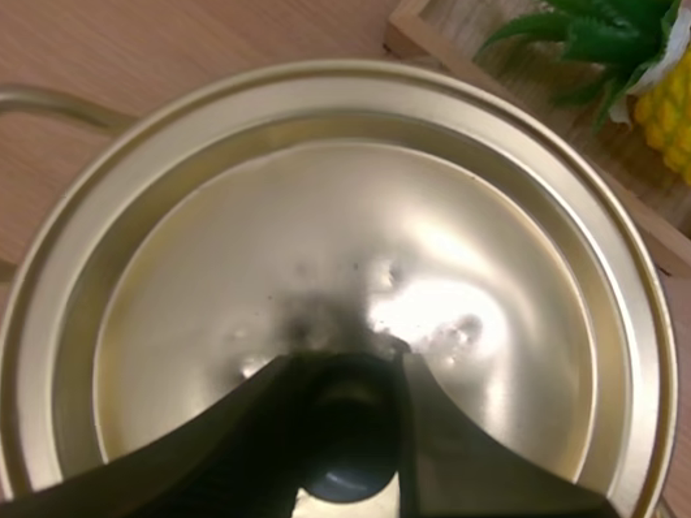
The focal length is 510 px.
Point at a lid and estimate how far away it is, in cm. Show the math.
Location: (328, 206)
Edges: (23, 266), (666, 309)
Size in pixels = sqrt((666 - 23)^2 + (309 - 266)^2) = 644 px
True size: about 16.4 cm
Depth = focal length * true size / size in pixels = 510 * 16.4 / 644 = 13.0 cm
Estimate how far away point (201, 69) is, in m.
0.198
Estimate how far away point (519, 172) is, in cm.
13.4
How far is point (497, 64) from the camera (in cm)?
20.3
